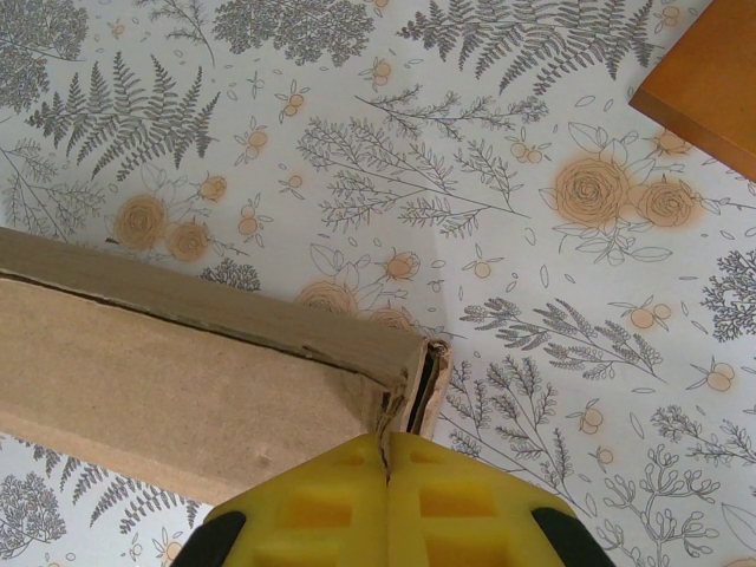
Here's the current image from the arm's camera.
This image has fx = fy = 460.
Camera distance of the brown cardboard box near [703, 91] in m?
Around 0.249 meters.

